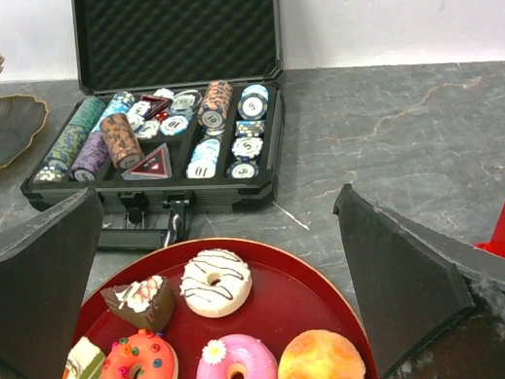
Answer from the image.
Horizontally in the image, the chocolate cake slice seen at column 140, row 302 is, relative to the pink donut seen at column 238, row 359, to the left.
Moving the white donut seen at column 214, row 287 over to the orange bun seen at column 321, row 359 requires a horizontal shift in the frame to the right.
To line up with the orange sprinkled donut seen at column 140, row 360, the gripper should sidestep left.
For the white donut seen at column 214, row 287 versus the pink donut seen at column 238, row 359 in the camera frame, the vertical direction is up.
The pink donut seen at column 238, row 359 is the target; the vertical direction the chocolate cake slice seen at column 140, row 302 needs to travel in the image is down.
Along the image's vertical axis, the white donut seen at column 214, row 287 is displaced from the orange sprinkled donut seen at column 140, row 360 in this direction: up.
Along the image's vertical axis, the orange bun seen at column 321, row 359 is displaced from the chocolate cake slice seen at column 140, row 302 in this direction: down.
